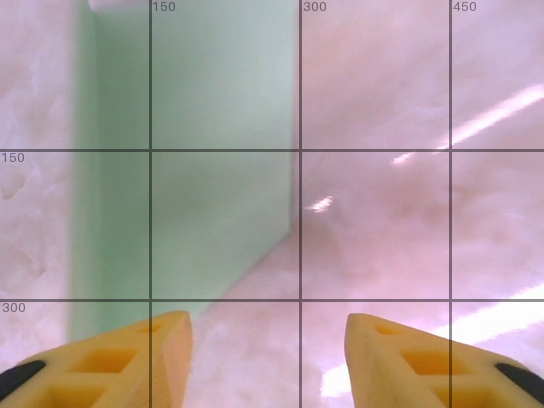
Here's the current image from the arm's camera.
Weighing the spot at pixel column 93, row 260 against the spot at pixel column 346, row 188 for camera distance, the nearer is the spot at pixel column 346, row 188.
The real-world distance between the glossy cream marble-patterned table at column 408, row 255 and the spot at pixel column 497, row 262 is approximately 1.2 inches.
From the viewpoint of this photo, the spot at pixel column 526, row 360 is 4.9 inches away.
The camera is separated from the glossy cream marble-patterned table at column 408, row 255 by 5.2 inches.
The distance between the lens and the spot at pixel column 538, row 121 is 4.5 inches.
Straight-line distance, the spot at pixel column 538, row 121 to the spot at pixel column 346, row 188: 2.7 inches.
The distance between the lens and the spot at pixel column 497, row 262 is 4.9 inches.
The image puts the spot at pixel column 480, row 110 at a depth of 4.7 inches.
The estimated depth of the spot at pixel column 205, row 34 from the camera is 5.5 inches.
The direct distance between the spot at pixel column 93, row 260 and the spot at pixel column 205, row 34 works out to 4.8 inches.
